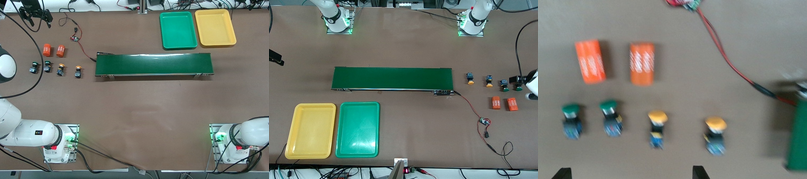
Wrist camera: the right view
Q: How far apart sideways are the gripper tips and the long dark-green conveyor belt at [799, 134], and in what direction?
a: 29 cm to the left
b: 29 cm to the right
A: b
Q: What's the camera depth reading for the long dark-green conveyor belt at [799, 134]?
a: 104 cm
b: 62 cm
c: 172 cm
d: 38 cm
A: d
